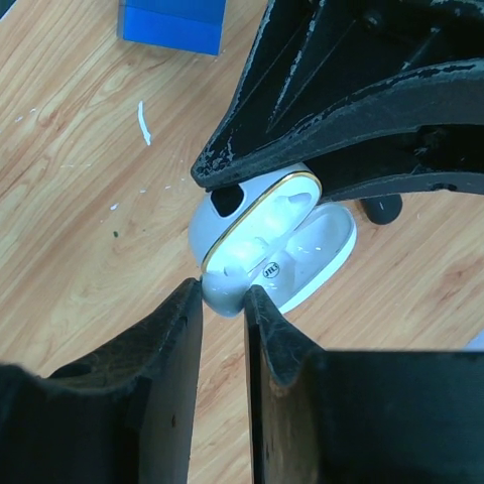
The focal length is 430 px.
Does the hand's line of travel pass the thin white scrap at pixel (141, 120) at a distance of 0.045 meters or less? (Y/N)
N
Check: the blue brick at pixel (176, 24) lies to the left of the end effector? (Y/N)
Y
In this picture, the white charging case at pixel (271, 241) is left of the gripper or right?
right
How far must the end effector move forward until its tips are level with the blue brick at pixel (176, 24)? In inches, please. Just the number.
8.0
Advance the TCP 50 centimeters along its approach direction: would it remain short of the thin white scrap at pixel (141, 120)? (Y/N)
N
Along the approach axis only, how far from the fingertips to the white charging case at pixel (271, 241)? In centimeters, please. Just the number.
1.8
